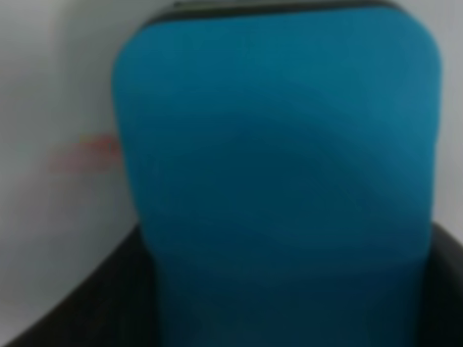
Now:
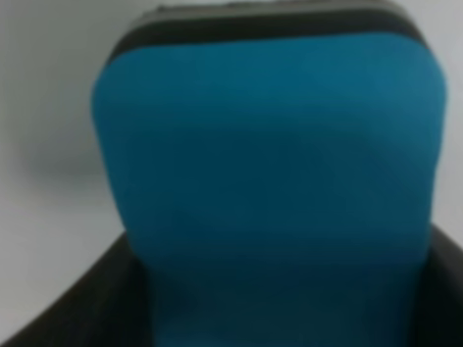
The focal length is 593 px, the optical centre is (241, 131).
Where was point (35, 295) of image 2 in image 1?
out of view
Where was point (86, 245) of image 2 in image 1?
out of view
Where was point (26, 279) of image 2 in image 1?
out of view
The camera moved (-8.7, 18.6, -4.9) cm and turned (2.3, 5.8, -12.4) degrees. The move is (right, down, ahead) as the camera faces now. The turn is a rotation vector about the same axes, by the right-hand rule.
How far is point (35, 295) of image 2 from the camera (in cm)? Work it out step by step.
In image 1: out of view, so can't triangulate
Depth: about 21.1 cm
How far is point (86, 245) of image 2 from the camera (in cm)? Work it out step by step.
In image 1: out of view, so can't triangulate
Depth: about 20.5 cm
